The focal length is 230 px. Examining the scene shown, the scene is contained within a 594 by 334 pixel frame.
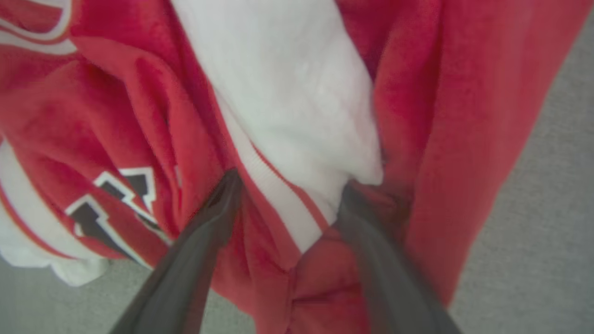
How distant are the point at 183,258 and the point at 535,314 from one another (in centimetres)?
17.2

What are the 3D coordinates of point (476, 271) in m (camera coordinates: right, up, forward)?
(0.087, -0.054, 0.105)

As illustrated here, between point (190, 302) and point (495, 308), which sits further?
point (495, 308)

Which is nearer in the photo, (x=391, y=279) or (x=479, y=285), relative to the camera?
(x=391, y=279)

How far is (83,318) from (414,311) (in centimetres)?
18.6

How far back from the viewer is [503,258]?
0.104 metres

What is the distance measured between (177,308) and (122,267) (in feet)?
0.300

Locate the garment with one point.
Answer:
(287, 93)

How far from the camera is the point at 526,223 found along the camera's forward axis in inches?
4.00

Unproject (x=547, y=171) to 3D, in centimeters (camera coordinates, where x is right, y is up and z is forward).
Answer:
(11.6, -0.6, 9.9)

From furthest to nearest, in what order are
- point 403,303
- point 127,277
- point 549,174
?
point 127,277 → point 549,174 → point 403,303

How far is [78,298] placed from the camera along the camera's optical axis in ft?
0.416

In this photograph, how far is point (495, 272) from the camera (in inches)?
4.14

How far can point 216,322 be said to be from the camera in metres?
0.118

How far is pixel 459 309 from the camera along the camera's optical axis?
0.109 metres

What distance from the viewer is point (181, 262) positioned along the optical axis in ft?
0.205

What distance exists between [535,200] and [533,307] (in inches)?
2.32

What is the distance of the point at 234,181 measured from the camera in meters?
0.091
